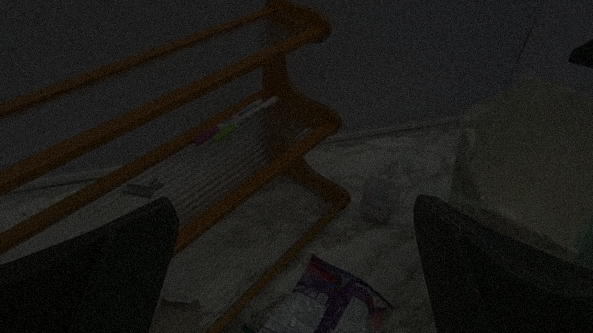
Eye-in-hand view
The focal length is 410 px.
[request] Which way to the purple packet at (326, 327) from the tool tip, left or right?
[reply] right
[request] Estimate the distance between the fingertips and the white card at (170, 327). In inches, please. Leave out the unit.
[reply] 17.0
